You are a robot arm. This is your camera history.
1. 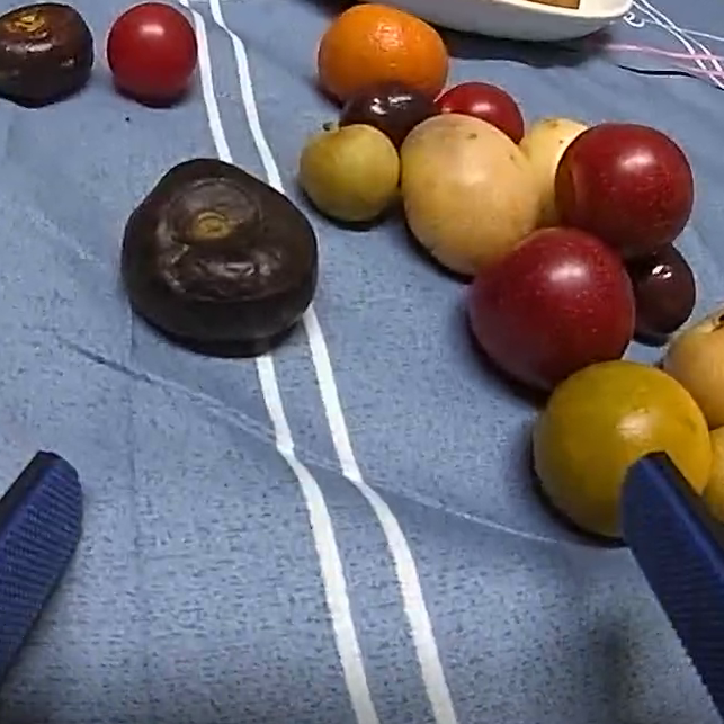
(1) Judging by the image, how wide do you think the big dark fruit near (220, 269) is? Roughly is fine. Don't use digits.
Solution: forty-six millimetres
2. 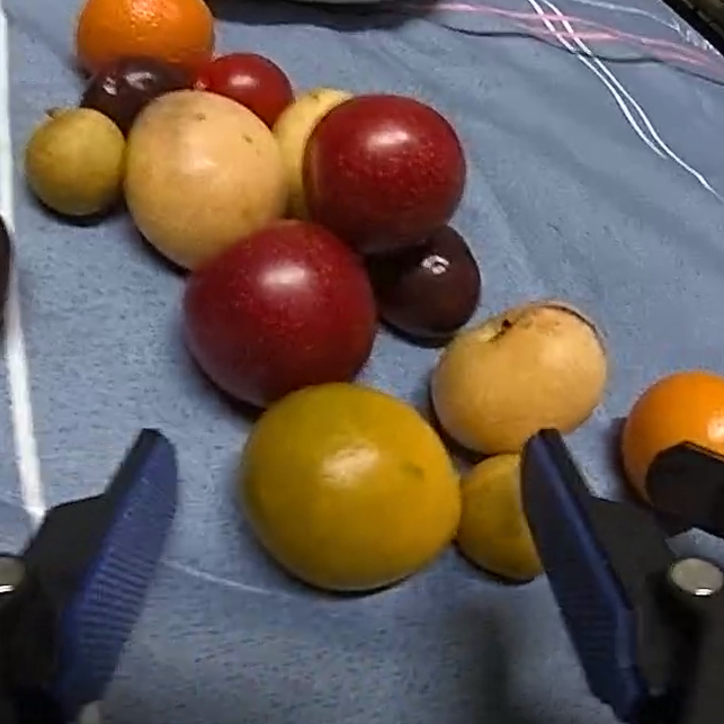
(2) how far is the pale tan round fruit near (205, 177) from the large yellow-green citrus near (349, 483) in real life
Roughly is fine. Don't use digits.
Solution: seventy-eight millimetres
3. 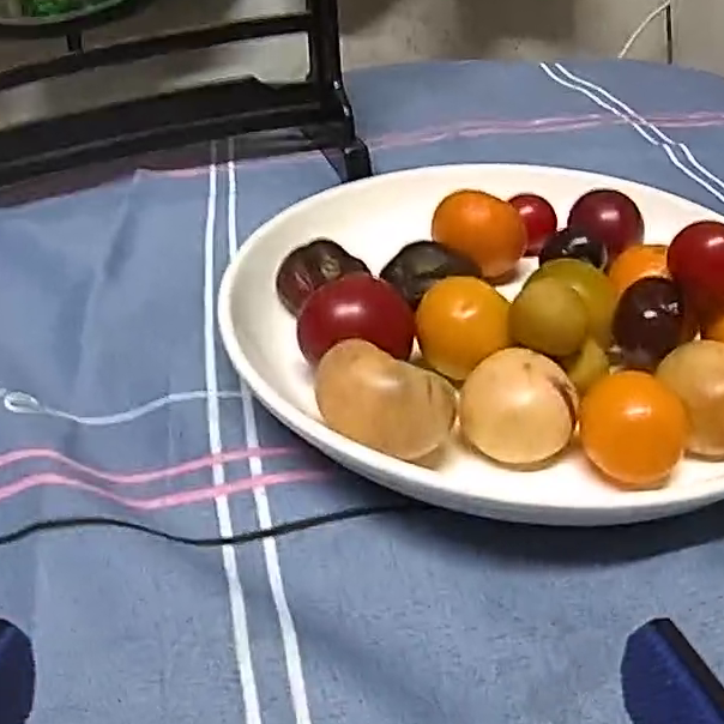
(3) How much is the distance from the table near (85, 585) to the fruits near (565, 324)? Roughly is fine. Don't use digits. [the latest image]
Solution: one hundred seventy-eight millimetres
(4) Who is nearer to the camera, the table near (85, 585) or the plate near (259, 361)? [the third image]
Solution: the table
